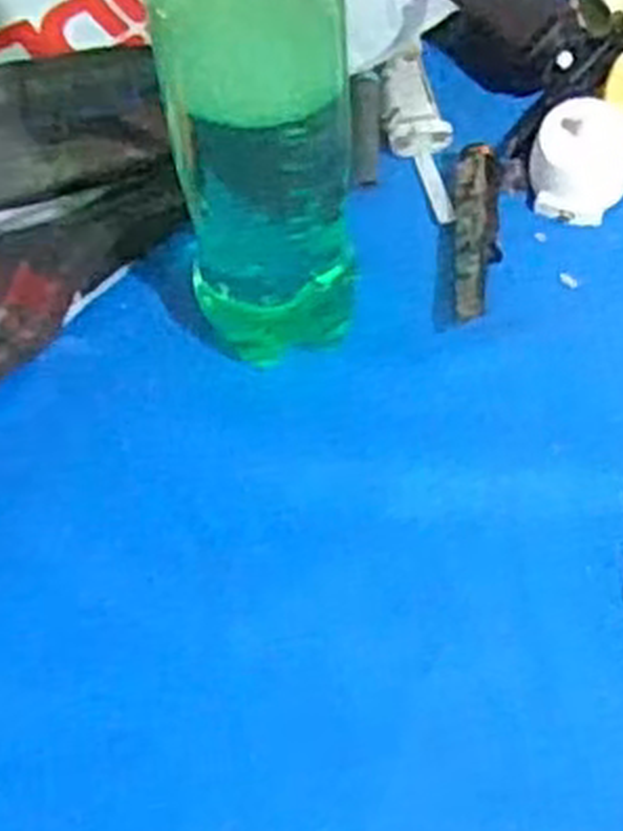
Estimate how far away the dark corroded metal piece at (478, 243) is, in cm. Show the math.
Edges: (477, 143), (473, 319)
Real span: about 7.5 cm
Span in pixels = sqrt((477 - 473)^2 + (319 - 143)^2) = 176 px
Focal length: about 1210 px
Depth = focal length * real span / span in pixels = 1210 * 7.5 / 176 = 51.6 cm
